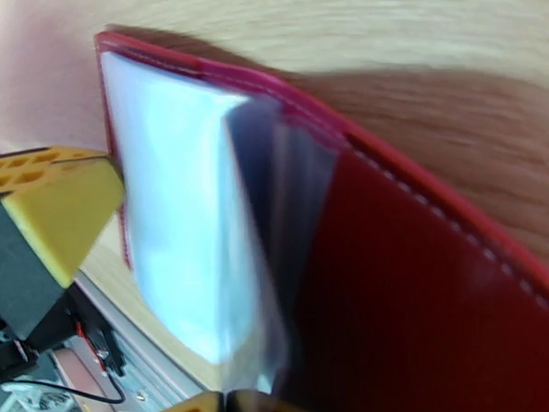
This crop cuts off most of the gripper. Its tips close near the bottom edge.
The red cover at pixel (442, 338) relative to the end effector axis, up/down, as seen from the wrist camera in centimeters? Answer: 3.8 cm up.
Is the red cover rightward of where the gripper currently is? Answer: Yes.
